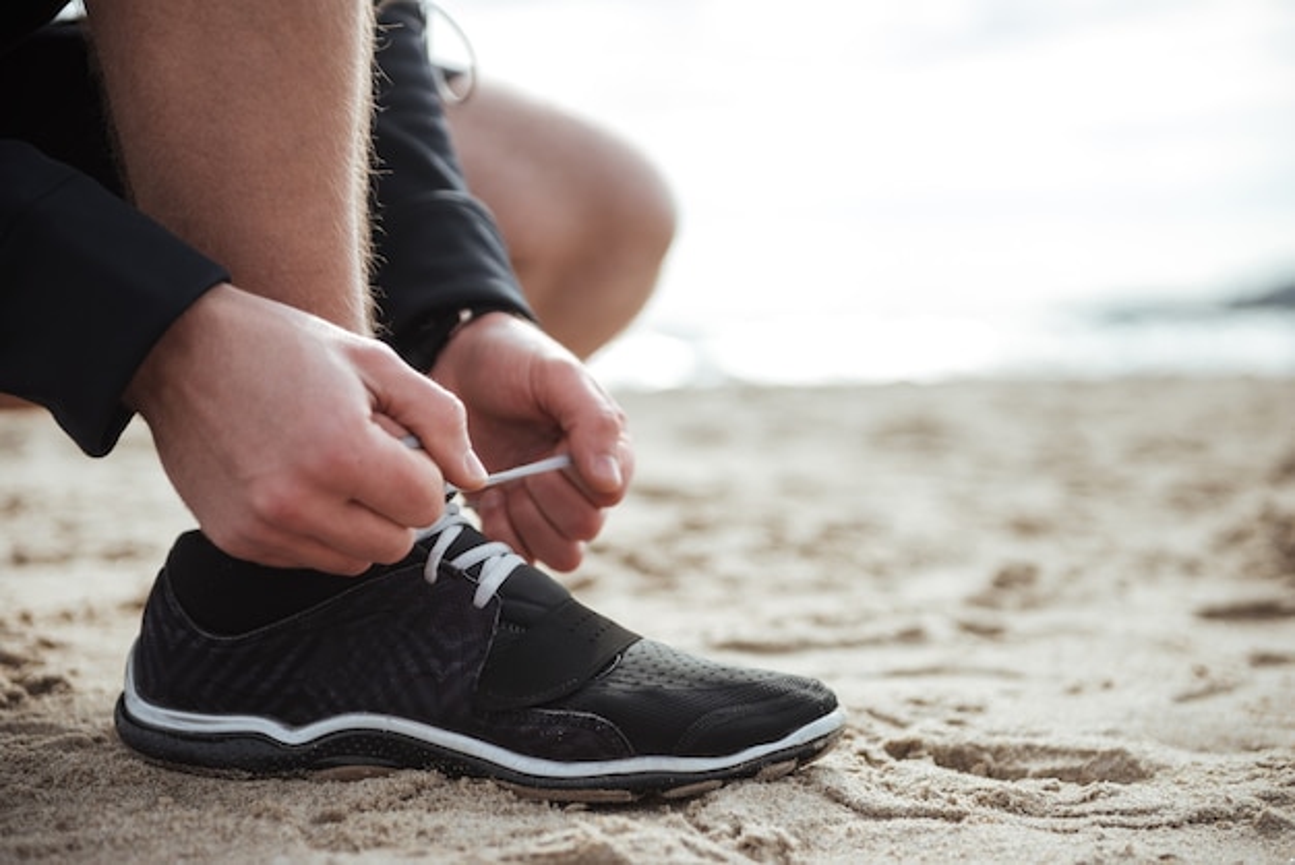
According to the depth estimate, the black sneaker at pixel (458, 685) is 72.2 cm from the camera.
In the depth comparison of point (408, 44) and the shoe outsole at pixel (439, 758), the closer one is the shoe outsole at pixel (439, 758).
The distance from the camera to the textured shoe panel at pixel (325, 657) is 73.0 cm.
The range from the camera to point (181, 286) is 63.3 cm.
